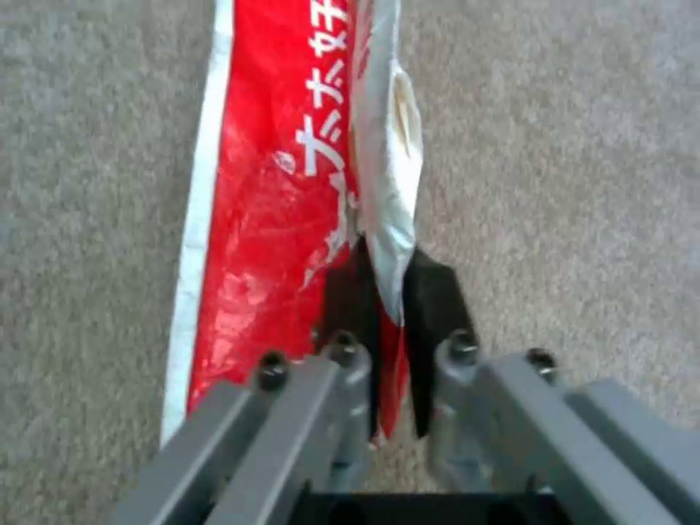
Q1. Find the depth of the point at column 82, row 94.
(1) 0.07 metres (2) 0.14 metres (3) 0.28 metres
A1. 2

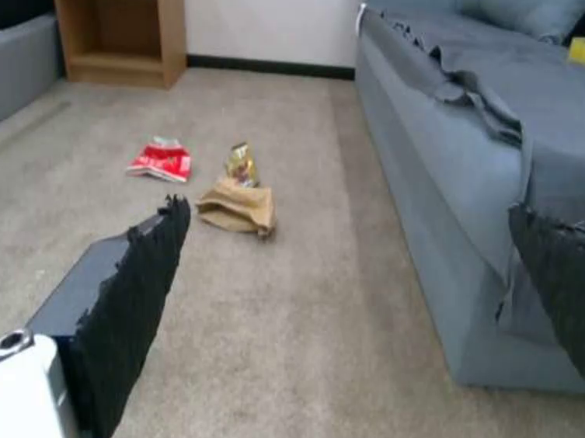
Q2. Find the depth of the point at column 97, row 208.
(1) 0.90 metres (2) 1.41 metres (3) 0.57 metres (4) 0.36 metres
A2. 1

